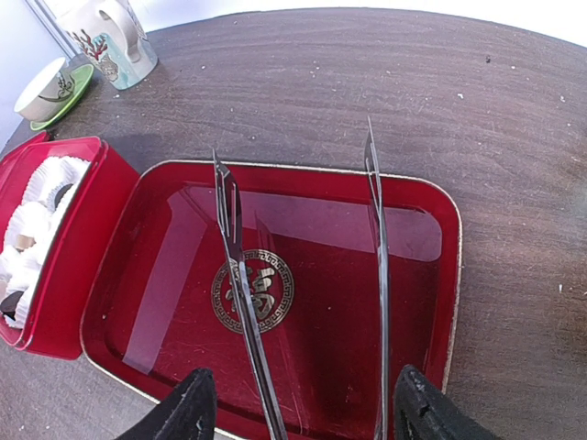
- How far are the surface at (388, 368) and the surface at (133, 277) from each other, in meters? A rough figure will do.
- 0.19 meters
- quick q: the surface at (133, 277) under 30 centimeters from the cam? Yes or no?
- yes
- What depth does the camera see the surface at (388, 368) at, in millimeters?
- 149 millimeters
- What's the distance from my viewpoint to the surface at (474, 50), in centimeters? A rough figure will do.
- 25 centimeters
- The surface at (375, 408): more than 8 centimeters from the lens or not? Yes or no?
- yes
